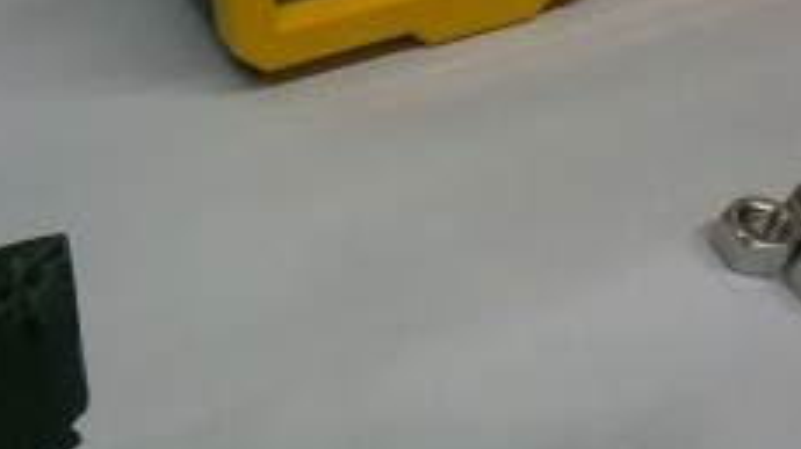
The physical width of the steel nut at column 760, row 231 comes out to 0.02 metres.
The steel nut at column 760, row 231 is at a depth of 0.21 metres.
